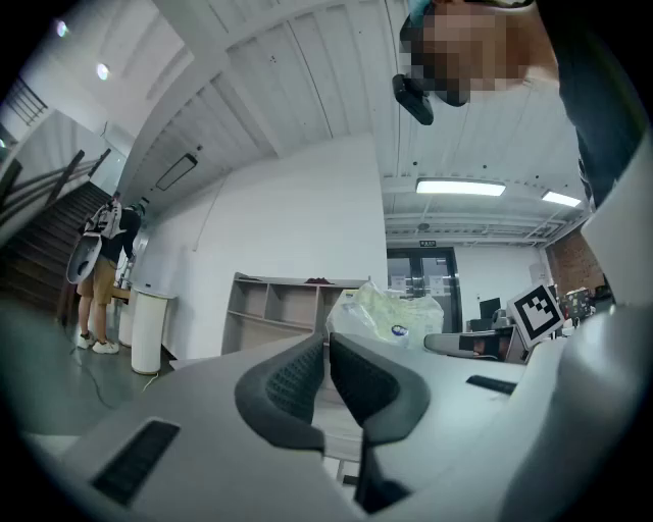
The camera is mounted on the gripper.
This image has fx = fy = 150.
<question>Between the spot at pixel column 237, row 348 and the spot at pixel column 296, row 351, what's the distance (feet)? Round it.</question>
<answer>4 feet</answer>
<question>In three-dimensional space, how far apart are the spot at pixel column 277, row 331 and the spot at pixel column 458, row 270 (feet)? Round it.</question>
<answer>12 feet</answer>
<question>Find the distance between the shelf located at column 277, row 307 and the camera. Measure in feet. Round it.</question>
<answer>3 feet</answer>
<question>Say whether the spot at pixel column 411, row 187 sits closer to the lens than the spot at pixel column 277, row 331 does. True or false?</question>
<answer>False</answer>
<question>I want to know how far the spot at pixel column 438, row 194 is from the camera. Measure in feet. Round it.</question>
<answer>6 feet</answer>
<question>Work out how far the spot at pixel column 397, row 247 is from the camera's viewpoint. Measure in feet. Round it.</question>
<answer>11 feet</answer>
